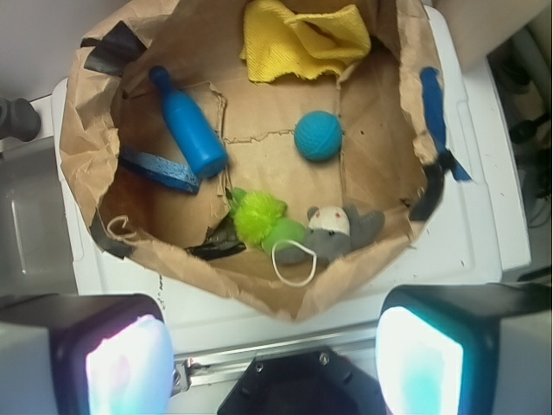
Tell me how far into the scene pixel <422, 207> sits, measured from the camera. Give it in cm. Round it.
~14 centimetres.
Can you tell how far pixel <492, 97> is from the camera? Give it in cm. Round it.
~27 centimetres.
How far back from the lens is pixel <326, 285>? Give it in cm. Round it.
~14 centimetres.
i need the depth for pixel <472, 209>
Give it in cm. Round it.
~26 centimetres.
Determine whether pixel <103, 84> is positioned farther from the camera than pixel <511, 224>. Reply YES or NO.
NO.
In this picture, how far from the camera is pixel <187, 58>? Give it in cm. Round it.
~26 centimetres.
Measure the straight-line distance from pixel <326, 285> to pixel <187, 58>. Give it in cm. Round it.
~24 centimetres.
